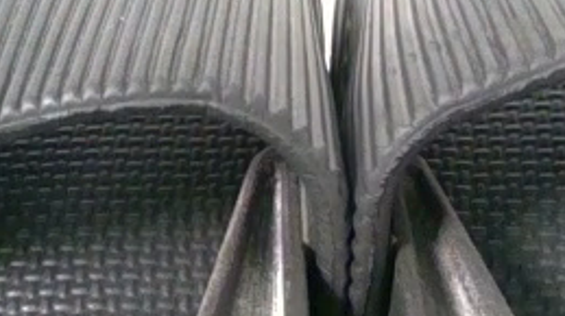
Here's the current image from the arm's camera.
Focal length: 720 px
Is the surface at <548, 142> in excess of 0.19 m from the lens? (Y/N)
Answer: N.
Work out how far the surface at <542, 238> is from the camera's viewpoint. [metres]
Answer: 0.107 m.
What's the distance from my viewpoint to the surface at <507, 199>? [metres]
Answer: 0.111 m.
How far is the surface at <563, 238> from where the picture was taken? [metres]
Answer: 0.107 m.
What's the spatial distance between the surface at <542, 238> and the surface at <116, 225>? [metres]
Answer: 0.064 m.
